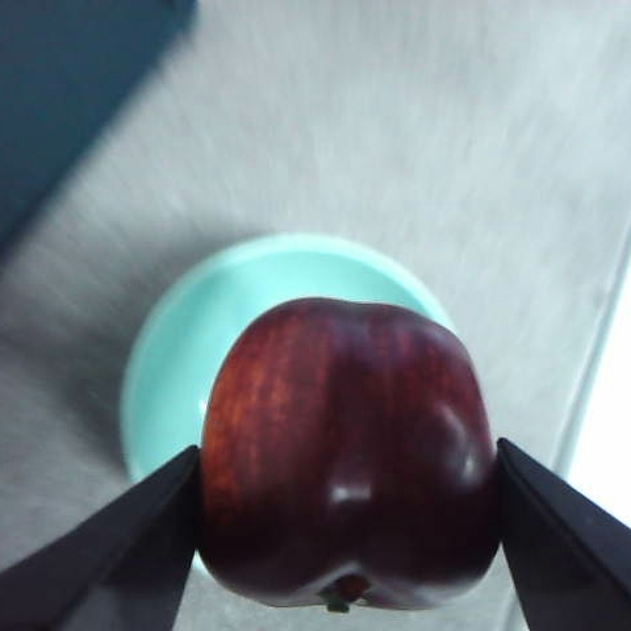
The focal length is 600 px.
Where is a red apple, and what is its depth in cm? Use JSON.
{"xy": [347, 456], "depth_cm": 10.0}
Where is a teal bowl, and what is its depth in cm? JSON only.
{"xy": [295, 259], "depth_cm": 22.0}
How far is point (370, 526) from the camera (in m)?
0.10
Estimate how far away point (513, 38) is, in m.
0.35
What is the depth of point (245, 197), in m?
0.27
